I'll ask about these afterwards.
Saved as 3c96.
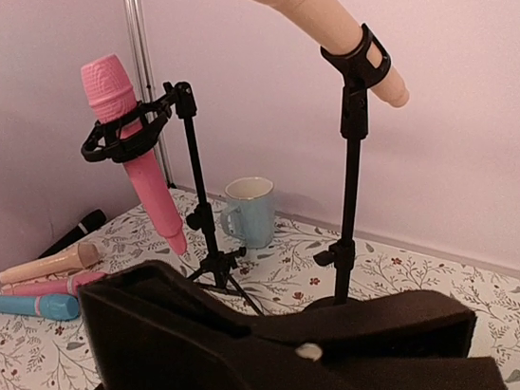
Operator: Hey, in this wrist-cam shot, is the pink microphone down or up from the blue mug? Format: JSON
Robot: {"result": "up"}
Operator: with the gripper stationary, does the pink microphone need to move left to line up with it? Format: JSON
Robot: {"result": false}
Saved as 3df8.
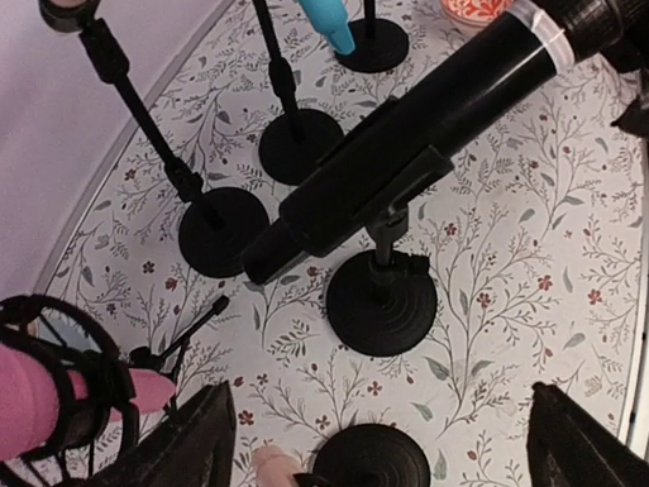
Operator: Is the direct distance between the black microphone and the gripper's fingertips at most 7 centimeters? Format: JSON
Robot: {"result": false}
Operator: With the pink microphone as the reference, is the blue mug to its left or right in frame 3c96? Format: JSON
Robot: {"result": "right"}
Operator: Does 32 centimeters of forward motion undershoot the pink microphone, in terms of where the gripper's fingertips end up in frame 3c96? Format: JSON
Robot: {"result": false}
